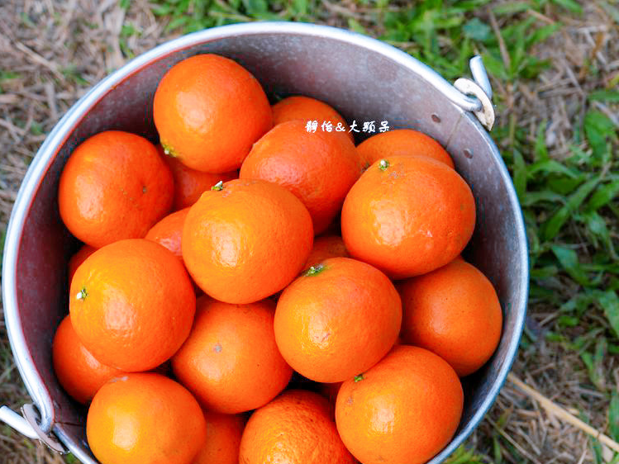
How wide does the hand have to open to take the orange fruit seen at x=132, y=305?
[a] 3.4 centimetres
[b] 1.6 centimetres
[c] 7.3 centimetres
c

I'd like to know the width of the bucket handle loop seen at x=477, y=93.
[a] 4.5 centimetres
[b] 8.9 centimetres
[c] 1.1 centimetres
[d] 2.3 centimetres
d

